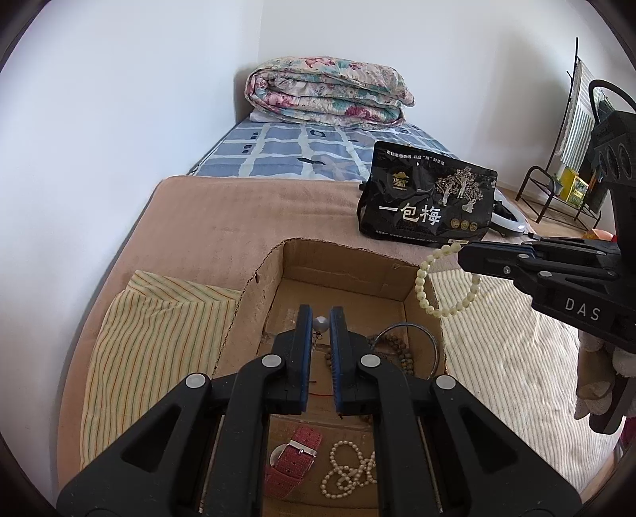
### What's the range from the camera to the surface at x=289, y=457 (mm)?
Its depth is about 109 millimetres.

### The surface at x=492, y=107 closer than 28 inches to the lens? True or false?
false

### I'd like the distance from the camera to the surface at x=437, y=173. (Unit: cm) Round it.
Roughly 33 centimetres.

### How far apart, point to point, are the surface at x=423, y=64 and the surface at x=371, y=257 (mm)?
They're about 1588 millimetres apart.

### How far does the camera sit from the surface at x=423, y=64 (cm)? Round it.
It's 111 centimetres away.

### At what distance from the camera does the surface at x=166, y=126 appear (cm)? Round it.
40 centimetres, roughly.

